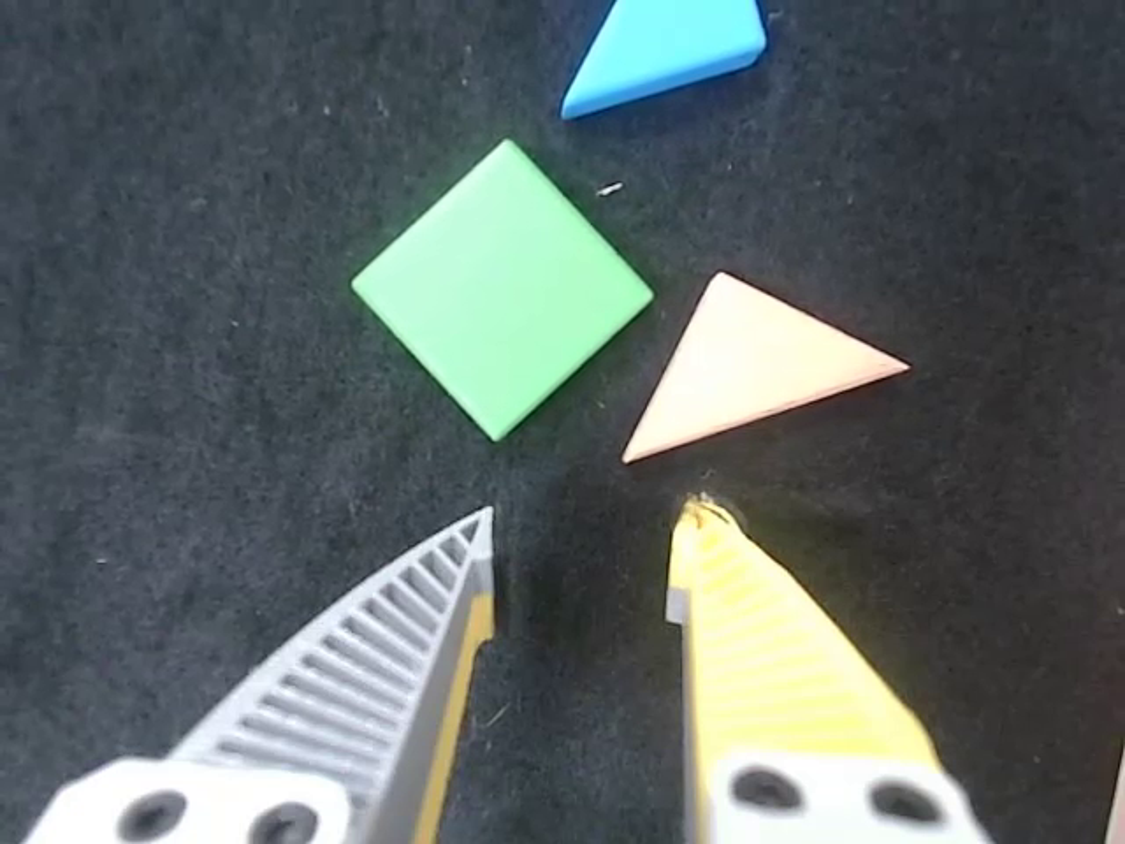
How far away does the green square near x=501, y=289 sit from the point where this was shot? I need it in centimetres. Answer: Relative to the camera, the green square near x=501, y=289 sits at a depth of 12.8 centimetres.
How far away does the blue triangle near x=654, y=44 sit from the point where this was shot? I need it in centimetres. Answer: Relative to the camera, the blue triangle near x=654, y=44 sits at a depth of 12.9 centimetres.
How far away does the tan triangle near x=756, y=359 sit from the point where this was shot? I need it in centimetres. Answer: Relative to the camera, the tan triangle near x=756, y=359 sits at a depth of 13.0 centimetres.
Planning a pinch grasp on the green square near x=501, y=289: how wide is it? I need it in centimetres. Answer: A grasp on the green square near x=501, y=289 requires a jaw opening of about 3.5 centimetres.
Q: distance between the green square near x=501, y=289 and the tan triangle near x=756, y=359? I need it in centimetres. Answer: The distance from the green square near x=501, y=289 to the tan triangle near x=756, y=359 is 4.3 centimetres.
